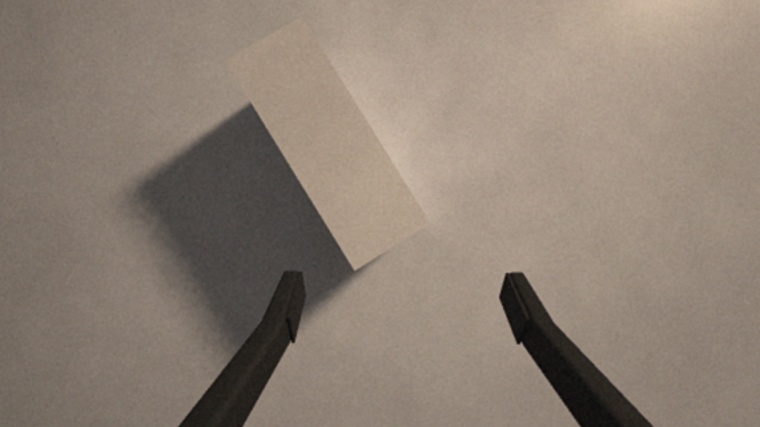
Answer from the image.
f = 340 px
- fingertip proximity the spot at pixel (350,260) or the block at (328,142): the spot at pixel (350,260)
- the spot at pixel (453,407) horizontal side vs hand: right
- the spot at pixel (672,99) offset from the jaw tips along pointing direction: 13.0 cm
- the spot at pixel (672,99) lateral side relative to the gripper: right
